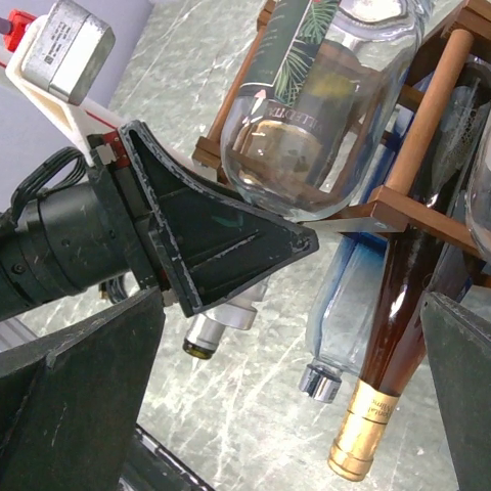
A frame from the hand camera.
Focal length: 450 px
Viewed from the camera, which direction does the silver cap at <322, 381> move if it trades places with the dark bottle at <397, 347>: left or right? Right
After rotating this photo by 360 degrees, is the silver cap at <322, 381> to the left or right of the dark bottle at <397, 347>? Left
